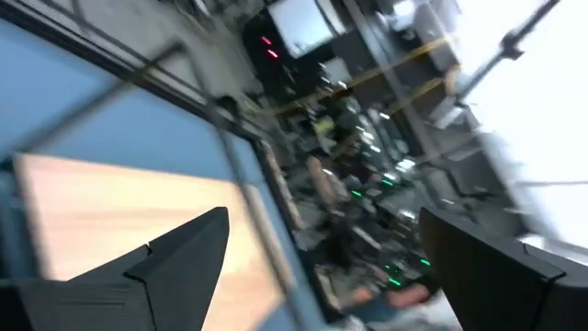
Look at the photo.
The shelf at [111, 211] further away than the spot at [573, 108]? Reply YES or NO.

NO

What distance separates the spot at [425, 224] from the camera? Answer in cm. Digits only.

10.2

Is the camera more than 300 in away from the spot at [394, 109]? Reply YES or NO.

NO

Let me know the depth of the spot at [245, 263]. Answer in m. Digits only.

0.402

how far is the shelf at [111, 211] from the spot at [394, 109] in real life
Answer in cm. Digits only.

309.1

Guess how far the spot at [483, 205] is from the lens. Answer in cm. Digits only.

294.4

